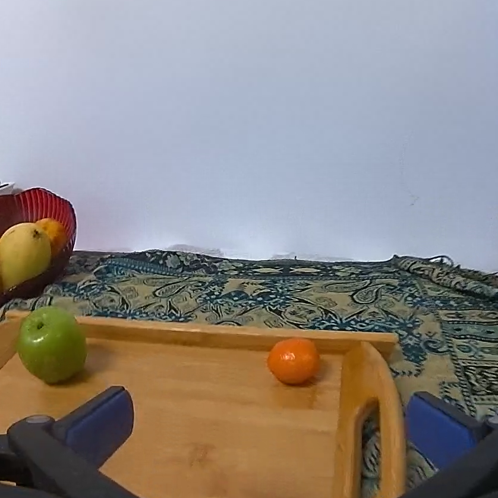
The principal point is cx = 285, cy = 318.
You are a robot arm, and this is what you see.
- Suppose the camera sits at the origin with axes x forward, y left, z up. Where, in cm, is the green apple?
= (30.9, 17.1, -4.6)
